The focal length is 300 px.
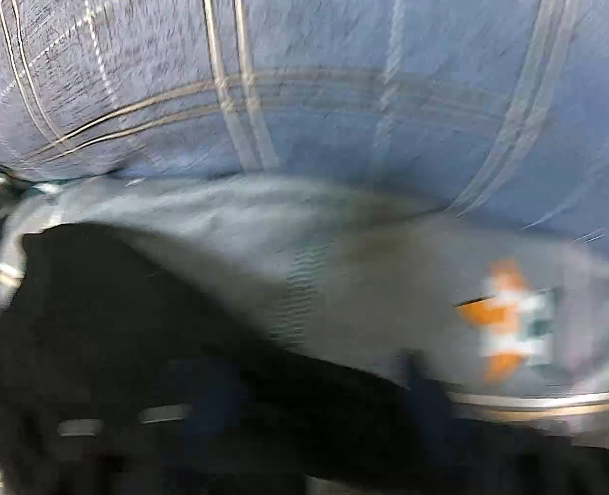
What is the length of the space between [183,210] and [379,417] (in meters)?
0.178

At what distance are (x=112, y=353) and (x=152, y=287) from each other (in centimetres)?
4.9

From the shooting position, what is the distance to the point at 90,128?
16.2cm

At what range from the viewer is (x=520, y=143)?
136mm

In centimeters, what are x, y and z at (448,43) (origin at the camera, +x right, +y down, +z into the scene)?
(6.4, -9.6, 10.4)

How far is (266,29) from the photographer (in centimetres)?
11.3

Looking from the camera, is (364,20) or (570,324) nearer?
(364,20)

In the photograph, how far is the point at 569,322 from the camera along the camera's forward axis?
170 millimetres

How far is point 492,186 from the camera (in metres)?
0.171

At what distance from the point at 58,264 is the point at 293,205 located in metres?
0.185

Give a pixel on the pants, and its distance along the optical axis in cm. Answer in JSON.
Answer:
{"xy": [131, 332], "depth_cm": 15.1}

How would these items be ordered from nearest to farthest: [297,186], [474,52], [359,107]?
[474,52] < [359,107] < [297,186]

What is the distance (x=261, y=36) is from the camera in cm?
11.7

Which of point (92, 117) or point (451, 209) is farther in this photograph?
point (451, 209)

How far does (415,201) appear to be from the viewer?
0.674ft

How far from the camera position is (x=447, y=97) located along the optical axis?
128mm

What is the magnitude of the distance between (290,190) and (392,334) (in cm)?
11.3

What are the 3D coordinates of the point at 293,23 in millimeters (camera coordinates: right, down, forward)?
(-6, -103, 110)
